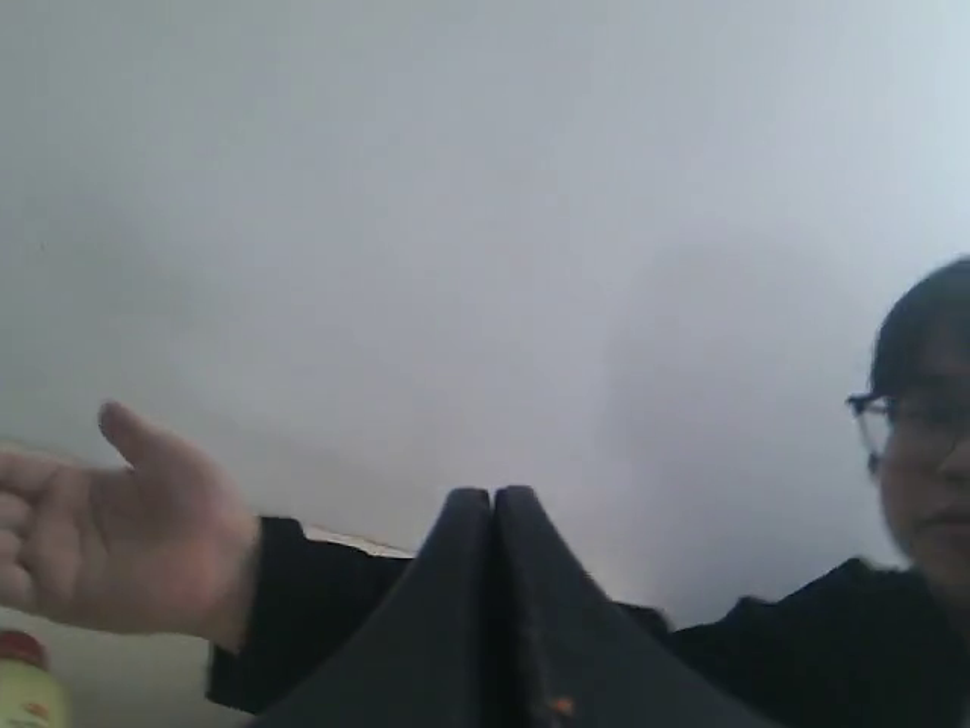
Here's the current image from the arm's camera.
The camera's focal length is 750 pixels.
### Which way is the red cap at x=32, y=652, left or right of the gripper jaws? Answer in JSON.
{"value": "left"}

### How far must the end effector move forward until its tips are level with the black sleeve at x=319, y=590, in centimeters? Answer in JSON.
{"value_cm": 21.2}

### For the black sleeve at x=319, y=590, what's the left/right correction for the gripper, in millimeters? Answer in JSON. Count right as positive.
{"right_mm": -82}

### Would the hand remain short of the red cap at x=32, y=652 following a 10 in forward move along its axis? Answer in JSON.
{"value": false}

